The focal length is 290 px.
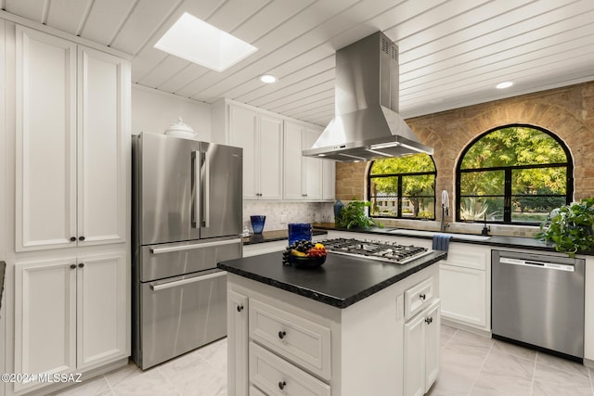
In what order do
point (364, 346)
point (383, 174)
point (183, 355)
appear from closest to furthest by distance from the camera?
point (364, 346), point (183, 355), point (383, 174)

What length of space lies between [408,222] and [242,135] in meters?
2.51

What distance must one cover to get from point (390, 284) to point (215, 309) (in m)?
1.91

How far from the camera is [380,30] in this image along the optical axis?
1.96 meters

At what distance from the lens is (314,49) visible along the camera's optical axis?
2205mm

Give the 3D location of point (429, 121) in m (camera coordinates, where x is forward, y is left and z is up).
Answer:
(3.78, -1.73, 1.01)

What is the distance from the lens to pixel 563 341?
7.88ft

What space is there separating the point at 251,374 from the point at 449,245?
2346mm

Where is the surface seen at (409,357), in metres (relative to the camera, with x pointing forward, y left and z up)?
(1.66, -0.65, -0.91)

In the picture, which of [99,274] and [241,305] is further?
[99,274]

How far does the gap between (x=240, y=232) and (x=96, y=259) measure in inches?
47.4

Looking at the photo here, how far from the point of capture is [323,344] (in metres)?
1.24

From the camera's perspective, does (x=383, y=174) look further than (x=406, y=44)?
Yes

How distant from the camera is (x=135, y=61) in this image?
2418 millimetres

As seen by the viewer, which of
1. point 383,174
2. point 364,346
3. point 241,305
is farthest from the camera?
point 383,174

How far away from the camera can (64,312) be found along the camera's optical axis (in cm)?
202

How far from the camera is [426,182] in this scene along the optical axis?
390 centimetres

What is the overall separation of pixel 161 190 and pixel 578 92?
393cm

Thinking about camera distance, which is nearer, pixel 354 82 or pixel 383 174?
pixel 354 82

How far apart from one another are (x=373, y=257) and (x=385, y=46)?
57.7 inches

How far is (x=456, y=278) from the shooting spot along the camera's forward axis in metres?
2.95

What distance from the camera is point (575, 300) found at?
2348 mm

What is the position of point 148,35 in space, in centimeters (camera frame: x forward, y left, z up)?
(204, 104, 115)
